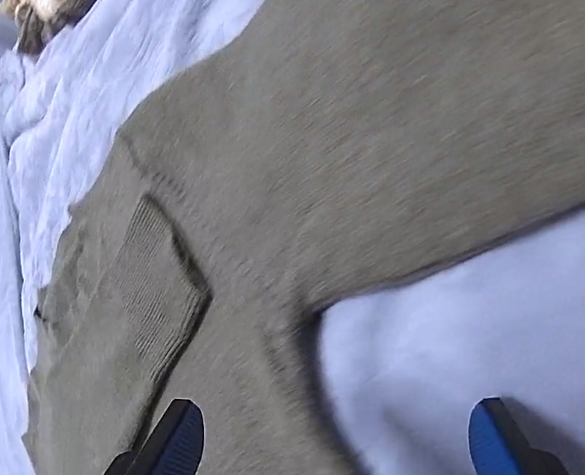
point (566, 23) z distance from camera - 9 cm
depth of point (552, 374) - 9 cm
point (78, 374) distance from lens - 33 cm
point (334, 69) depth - 15 cm
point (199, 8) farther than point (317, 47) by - 8 cm
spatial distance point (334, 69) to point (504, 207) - 8 cm
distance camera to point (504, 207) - 10 cm
